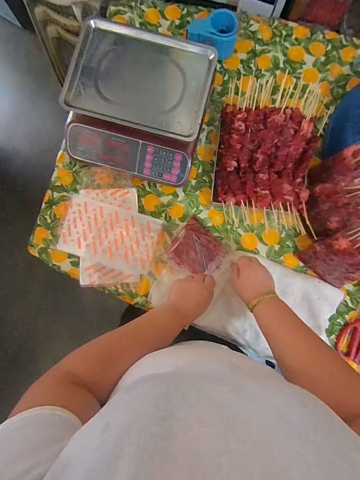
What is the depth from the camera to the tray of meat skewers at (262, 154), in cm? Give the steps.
Edge pixels: (285, 74), (268, 229)
Physical size parallel to the image plane ≈ 39.1 cm
Apparent size = √((285 - 268)² + (229 - 74)²) = 156 px
Focal length ≈ 220 px
Depth = focal length · physical size / apparent size = 220 · 39.1 / 156 = 55.1 cm
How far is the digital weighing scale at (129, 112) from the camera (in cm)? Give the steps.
Edge pixels: (150, 31), (115, 169)
Physical size parallel to the image plane ≈ 36.1 cm
Apparent size = √((150 - 115)² + (169 - 31)²) = 142 px
Depth = focal length · physical size / apparent size = 220 · 36.1 / 142 = 55.9 cm
